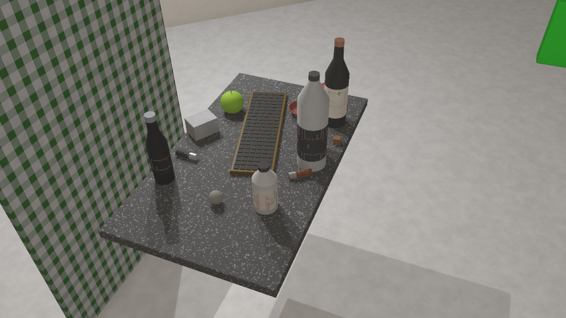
how far is the battery at (186, 154) from the box at (201, 124) in real life
Measure in feet. Digits only.
0.4
depth of the bottle at (337, 86)
Measure in feet. Digits only.
4.9
Would the battery at (186, 154) be more than 8 ft from the camera in this shot? Yes or no?
No.
the depth at the box at (201, 124) in feet? Digits only.
5.0
From the spot at pixel (27, 265), how far is the bottle at (337, 86) in feet? Digits only.
5.2
Which is farther out, the spot at pixel (304, 91) or the spot at pixel (67, 264)?
spot at pixel (67, 264)
Please compare the spot at pixel (143, 163) and the spot at pixel (289, 118) and say which is nearer to the camera.
spot at pixel (289, 118)
Depth reading at the spot at pixel (27, 265) in feet? Digits only.
7.0
